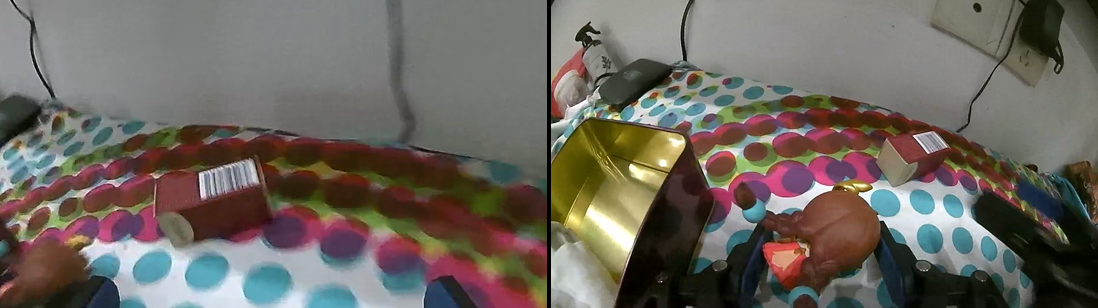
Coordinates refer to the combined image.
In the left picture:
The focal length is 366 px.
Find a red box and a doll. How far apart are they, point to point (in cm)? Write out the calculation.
Red box: pixel (213, 203), depth ≈ 18.9 cm
Doll: pixel (48, 265), depth ≈ 15.6 cm
Difference in the image plane ≈ 8.9 cm
Depth difference = 18.9 - 15.6 = 3.3 cm
Straight-line distance = √(difference in the image plane² + depth difference²) = √(8.9² + 3.3²) = 9.5 cm
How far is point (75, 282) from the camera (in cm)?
16.1
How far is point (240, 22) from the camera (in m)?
0.229
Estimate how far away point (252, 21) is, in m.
0.225
